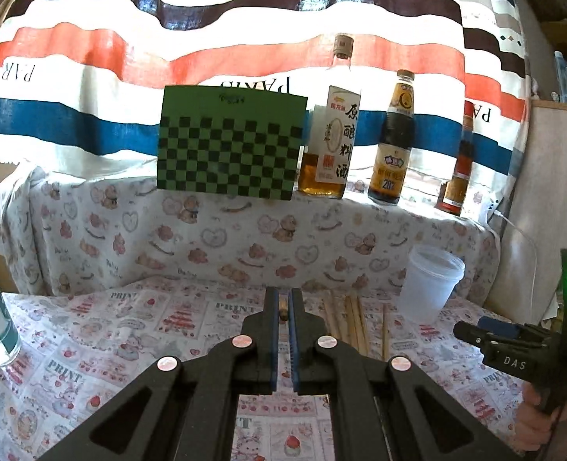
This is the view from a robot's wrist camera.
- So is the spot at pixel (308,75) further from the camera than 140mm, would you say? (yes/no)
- yes
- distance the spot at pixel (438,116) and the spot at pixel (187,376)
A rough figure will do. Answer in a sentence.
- The 3D distance between the spot at pixel (438,116) and the spot at pixel (187,376) comes to 443mm.
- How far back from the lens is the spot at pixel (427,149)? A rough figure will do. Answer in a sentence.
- The camera sees the spot at pixel (427,149) at a depth of 336mm.
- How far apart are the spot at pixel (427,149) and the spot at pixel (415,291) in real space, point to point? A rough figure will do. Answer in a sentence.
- The straight-line distance between the spot at pixel (427,149) and the spot at pixel (415,291) is 232mm.
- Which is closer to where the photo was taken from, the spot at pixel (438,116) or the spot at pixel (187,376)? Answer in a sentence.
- Of the spot at pixel (438,116) and the spot at pixel (187,376), the camera is closer to the spot at pixel (187,376).
